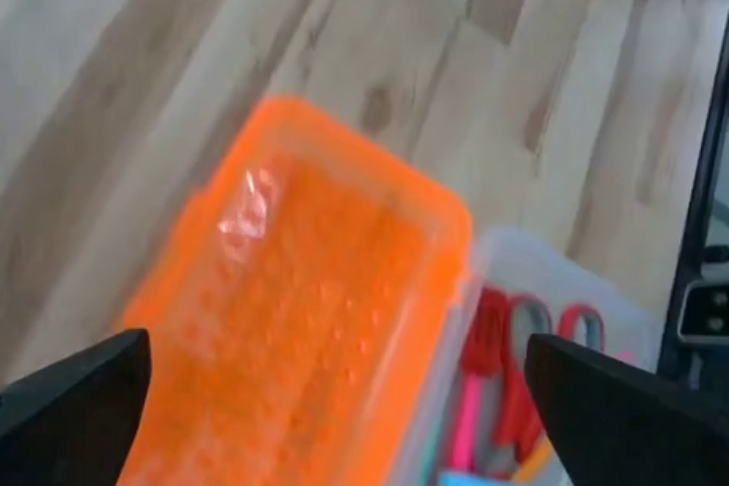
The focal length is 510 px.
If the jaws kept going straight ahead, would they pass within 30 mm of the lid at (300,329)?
No

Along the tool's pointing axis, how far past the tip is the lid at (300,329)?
0.145 m more.

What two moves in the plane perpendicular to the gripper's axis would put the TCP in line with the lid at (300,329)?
Go 0.012 m to the left and 0.066 m down.

